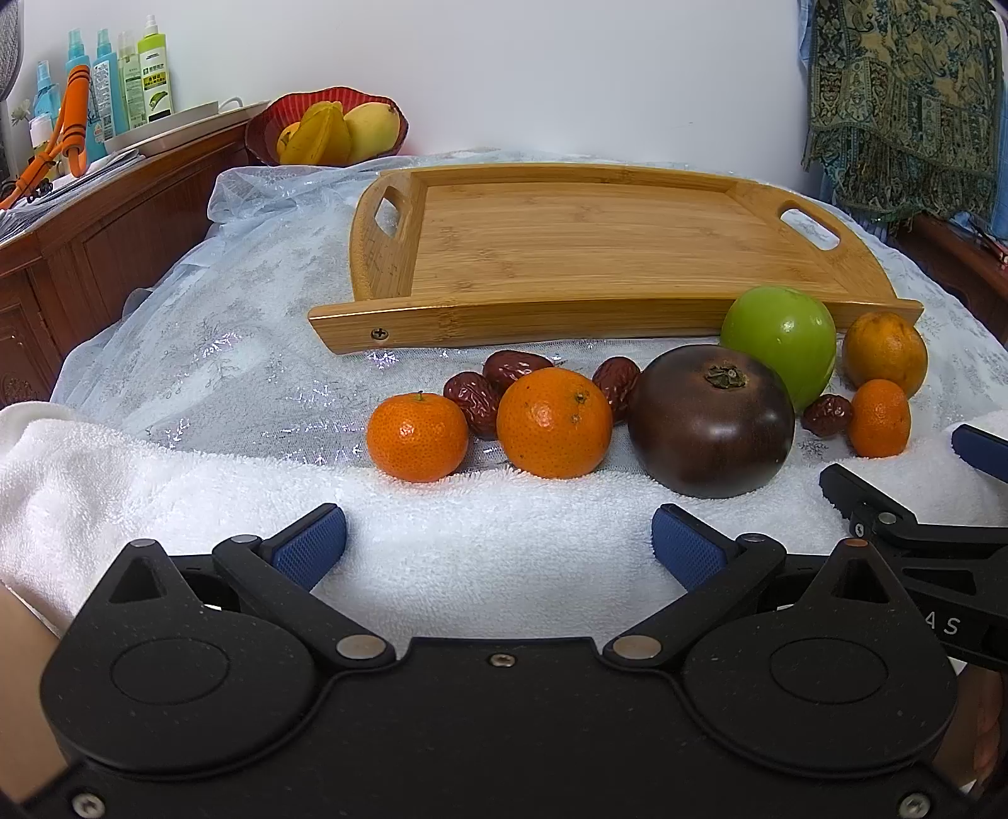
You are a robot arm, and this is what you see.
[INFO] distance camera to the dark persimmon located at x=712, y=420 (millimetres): 147
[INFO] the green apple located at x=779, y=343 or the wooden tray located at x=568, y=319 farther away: wooden tray
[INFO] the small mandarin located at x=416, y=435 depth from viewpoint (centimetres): 16
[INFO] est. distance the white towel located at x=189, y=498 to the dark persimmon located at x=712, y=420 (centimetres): 19
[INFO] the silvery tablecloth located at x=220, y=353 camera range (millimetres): 232
